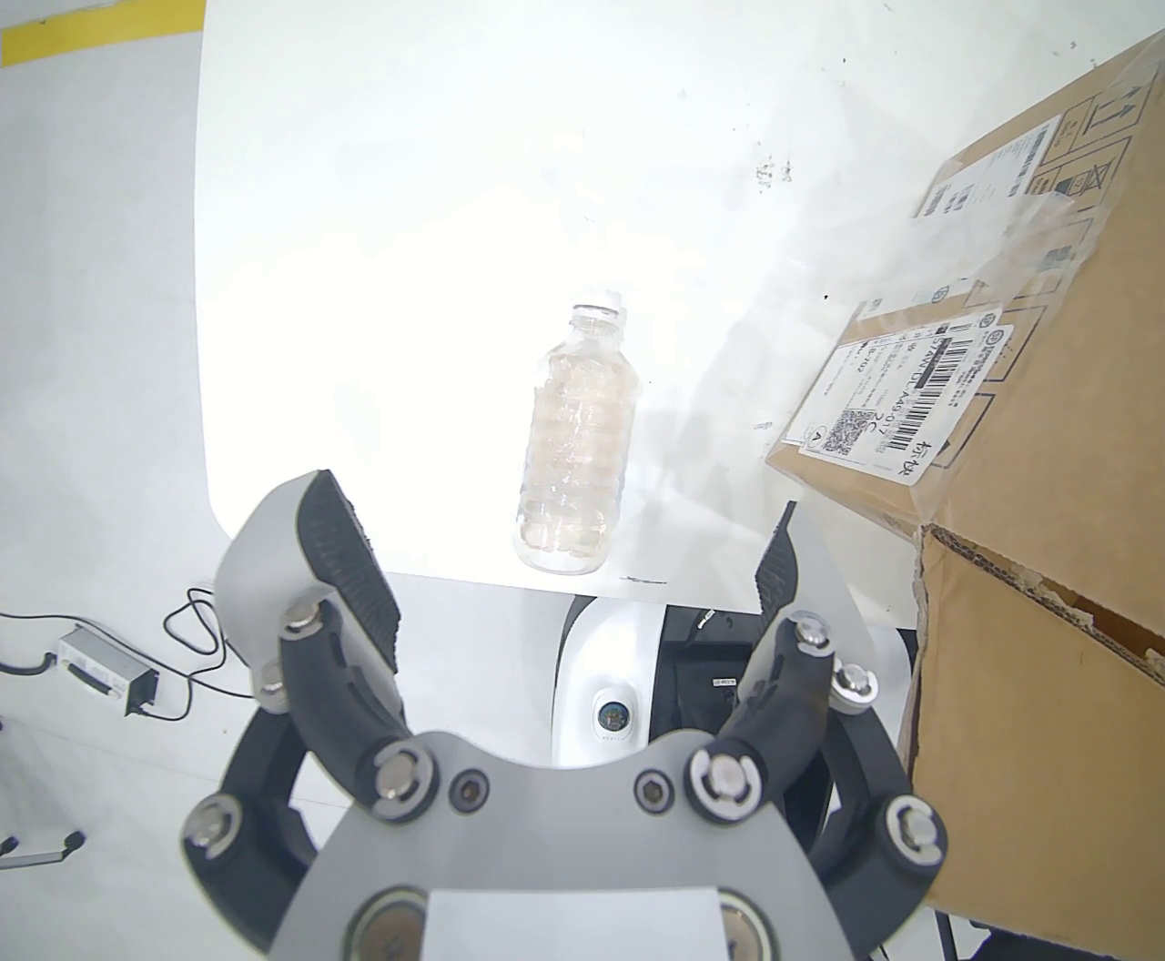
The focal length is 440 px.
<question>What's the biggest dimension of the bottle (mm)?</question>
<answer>approximately 198 mm</answer>
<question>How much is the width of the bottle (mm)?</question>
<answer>approximately 65 mm</answer>
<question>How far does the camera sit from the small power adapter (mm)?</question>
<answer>approximately 1057 mm</answer>
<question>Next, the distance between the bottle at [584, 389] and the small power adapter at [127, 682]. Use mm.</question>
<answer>approximately 1525 mm</answer>
